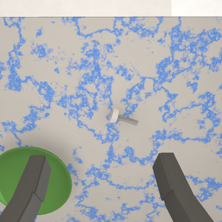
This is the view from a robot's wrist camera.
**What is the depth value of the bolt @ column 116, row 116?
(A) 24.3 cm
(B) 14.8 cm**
(A)

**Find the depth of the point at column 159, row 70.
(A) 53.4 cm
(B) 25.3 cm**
(B)

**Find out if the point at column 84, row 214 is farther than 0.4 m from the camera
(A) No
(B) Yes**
(A)

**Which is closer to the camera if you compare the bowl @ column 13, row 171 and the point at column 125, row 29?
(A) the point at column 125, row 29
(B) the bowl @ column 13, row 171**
(A)

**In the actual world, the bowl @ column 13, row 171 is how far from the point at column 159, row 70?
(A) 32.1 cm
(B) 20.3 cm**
(A)

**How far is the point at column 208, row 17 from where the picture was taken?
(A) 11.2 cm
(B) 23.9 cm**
(B)

